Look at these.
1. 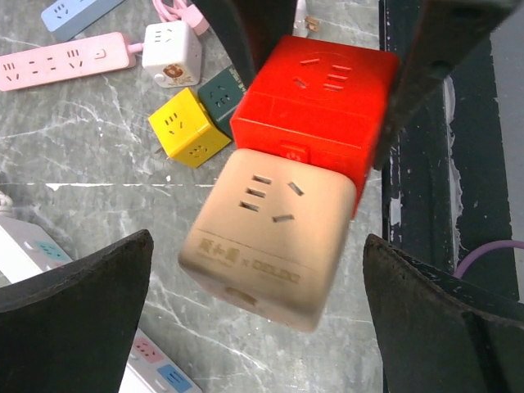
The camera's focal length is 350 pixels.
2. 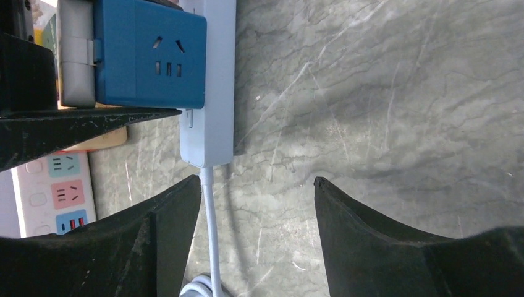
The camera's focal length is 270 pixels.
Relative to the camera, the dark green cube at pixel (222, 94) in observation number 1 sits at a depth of 38.9 centimetres.
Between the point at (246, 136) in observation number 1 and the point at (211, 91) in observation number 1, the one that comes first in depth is the point at (246, 136) in observation number 1.
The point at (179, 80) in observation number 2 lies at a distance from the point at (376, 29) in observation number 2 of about 12.0 centimetres.
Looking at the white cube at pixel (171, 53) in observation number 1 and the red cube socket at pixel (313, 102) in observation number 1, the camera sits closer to the red cube socket.
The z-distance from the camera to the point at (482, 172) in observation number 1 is 36.5 centimetres.
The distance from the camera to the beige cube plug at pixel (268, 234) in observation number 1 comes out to 13.2 centimetres.
